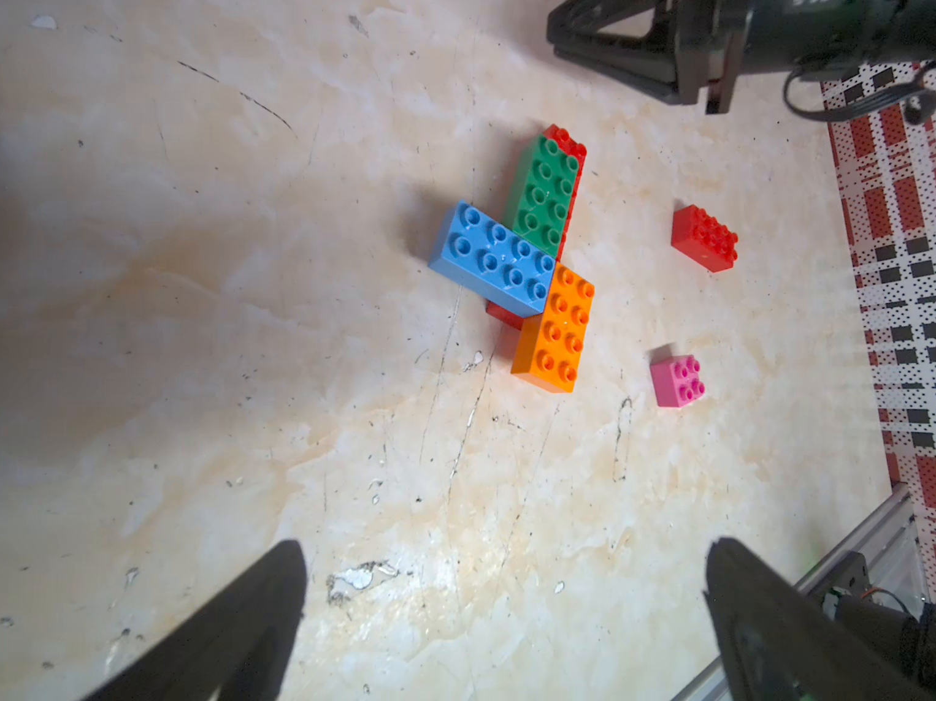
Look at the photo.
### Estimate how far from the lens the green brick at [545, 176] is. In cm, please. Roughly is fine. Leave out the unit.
24

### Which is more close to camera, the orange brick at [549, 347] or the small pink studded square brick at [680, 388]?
orange brick

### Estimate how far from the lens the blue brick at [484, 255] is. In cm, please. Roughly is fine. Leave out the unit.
21

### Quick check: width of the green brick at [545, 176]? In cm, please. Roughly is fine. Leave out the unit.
4

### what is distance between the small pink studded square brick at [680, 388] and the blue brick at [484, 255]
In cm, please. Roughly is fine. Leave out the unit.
19

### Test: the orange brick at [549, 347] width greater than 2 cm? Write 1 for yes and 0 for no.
1

